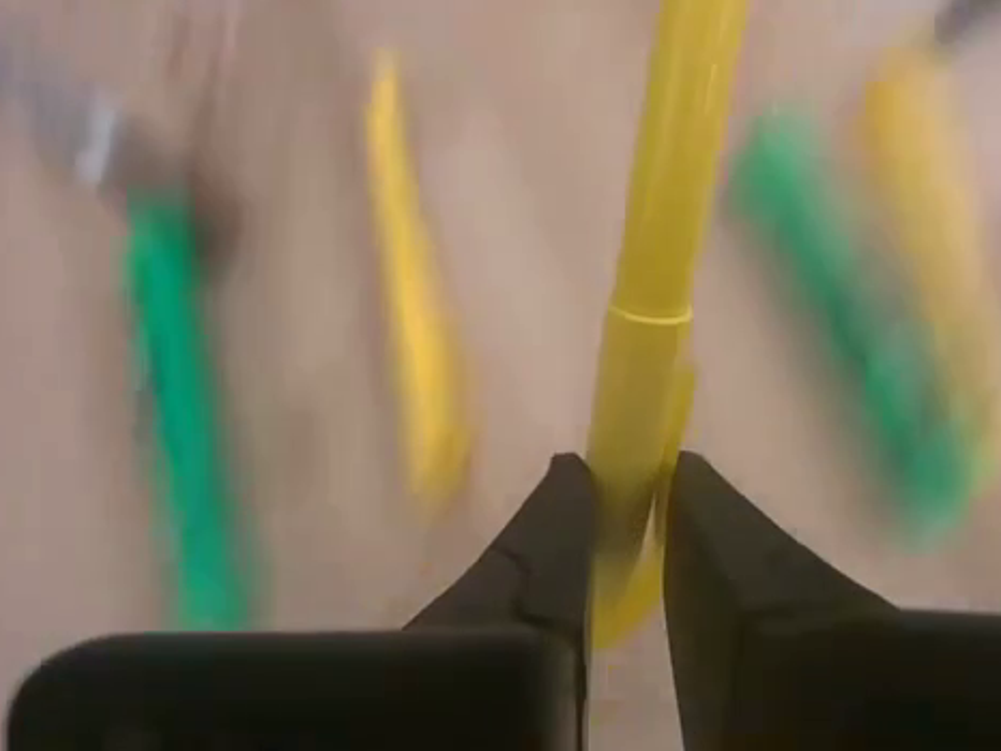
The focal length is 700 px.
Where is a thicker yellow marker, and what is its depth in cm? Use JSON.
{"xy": [434, 432], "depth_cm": 19.1}
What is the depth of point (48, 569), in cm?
19.3
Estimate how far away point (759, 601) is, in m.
0.064
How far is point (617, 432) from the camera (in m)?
0.095
